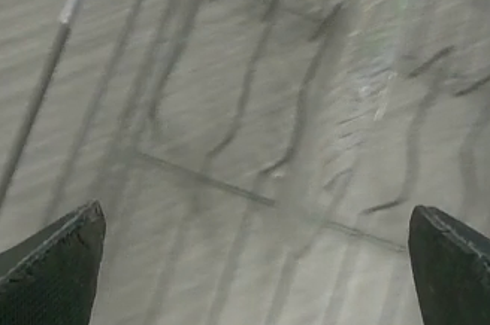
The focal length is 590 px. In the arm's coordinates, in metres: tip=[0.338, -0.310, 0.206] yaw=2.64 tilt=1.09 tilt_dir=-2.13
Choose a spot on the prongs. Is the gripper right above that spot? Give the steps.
Prongs: at (245, 93)
Spot straight below the gripper: (225, 247)
Error right in the picture ≈ 0.010 m
Error up in the picture ≈ 0.090 m
Picture right, in the arm's axes = (cos(yaw), sin(yaw)) = (cos(2.64), sin(2.64)) = (-0.877, 0.481)
Picture up, in the arm's axes = (-sin(yaw), cos(yaw)) = (-0.481, -0.877)
Move = error right × picture right + error up × picture up = 0.010 × (-0.877, 0.481) + 0.090 × (-0.481, -0.877) = (-0.052, -0.074) m
New position = tip + move = (0.338, -0.310) + (-0.052, -0.074) = (0.286, -0.384) m
Length of the move = √((-0.052)² + (-0.074)²) = 0.090 m
Lined up (within 0.02 m)? 0.090 ≥ 0.02, so no
